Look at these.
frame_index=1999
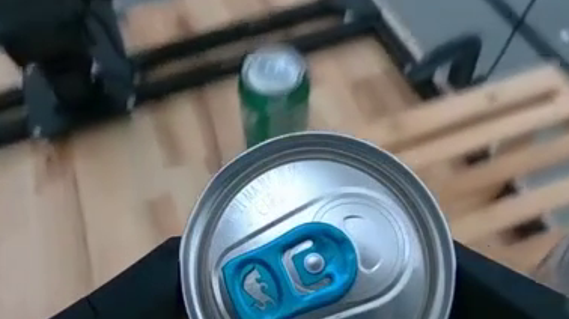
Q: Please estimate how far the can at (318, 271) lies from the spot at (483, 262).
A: About 31 millimeters apart.
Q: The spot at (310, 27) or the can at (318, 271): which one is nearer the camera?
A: The can at (318, 271) is closer to the camera.
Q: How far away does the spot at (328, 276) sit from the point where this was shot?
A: 87 millimeters, roughly.
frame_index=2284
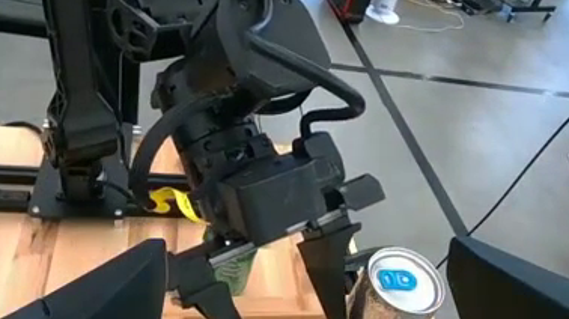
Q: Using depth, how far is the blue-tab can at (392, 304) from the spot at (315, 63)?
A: ~156 millimeters
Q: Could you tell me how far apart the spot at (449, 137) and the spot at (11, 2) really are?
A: I'd say 2297 millimeters.
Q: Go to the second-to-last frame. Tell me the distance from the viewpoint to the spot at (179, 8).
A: The spot at (179, 8) sits about 677 millimeters away.
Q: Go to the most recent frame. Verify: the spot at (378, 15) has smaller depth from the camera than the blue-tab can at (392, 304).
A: no
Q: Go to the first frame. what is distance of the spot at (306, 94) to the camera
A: 435 millimeters or so.
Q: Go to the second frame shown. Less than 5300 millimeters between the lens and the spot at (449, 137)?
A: yes
